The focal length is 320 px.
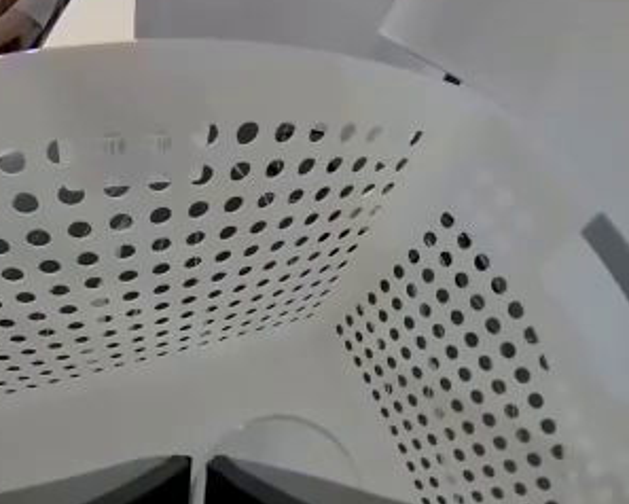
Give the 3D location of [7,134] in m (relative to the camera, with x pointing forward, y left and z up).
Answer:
(0.067, 0.088, 0.041)

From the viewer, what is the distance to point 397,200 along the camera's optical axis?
7.98 inches

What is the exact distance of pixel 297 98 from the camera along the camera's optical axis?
12.2 centimetres

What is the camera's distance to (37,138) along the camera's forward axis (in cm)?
7.7

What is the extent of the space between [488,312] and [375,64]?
5.40 inches

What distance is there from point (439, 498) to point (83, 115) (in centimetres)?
31.0

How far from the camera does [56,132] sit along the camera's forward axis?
0.077 metres

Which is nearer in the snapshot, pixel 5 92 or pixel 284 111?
pixel 5 92

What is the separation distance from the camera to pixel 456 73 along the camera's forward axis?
0.756ft

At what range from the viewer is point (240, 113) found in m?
0.113

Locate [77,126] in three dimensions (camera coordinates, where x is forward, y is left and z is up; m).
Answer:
(0.081, 0.070, 0.043)

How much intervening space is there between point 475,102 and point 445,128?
20 mm

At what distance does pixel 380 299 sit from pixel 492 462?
0.431 feet

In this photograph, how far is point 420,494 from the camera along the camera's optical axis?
0.731ft

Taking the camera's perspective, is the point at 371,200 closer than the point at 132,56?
No

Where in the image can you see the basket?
(77, 253)

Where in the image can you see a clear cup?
[291,435]

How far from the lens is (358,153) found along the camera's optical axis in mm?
161

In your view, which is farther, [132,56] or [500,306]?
[500,306]
